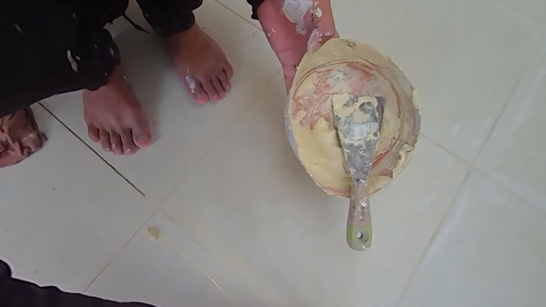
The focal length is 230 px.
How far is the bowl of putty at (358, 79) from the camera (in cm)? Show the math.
Opposite edges: (348, 39), (348, 197)
Actual span across the view ~ 22.4 cm
Span in the image = 197 - 39 = 158 px
Depth = focal length * actual span / span in the image = 230 * 22.4 / 158 = 32.6 cm
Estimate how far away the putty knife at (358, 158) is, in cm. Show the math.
Opposite edges: (356, 95), (356, 250)
Actual span across the view ~ 20.5 cm
Span in the image = 250 - 95 = 155 px
Depth = focal length * actual span / span in the image = 230 * 20.5 / 155 = 30.4 cm
